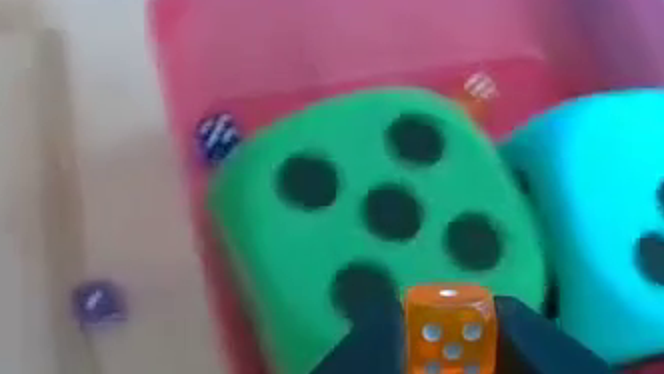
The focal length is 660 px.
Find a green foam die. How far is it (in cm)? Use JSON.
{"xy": [383, 199], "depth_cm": 17.2}
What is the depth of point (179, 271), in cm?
23.4
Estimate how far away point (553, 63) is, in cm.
30.4
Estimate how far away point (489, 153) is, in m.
0.184
